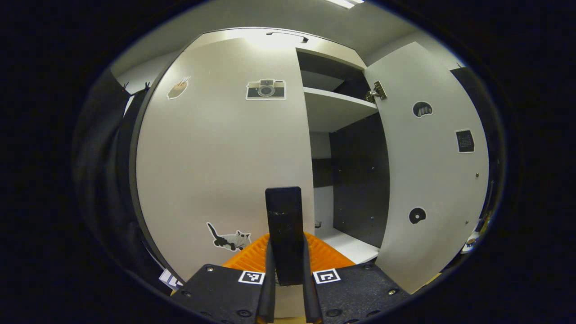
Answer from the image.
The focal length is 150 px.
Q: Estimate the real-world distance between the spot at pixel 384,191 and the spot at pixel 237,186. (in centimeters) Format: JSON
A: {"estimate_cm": 35.0}
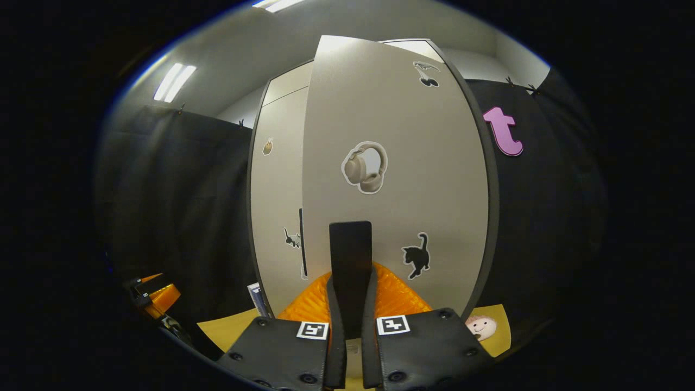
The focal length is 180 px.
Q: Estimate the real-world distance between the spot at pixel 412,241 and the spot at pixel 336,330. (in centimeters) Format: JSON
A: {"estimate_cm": 12.9}
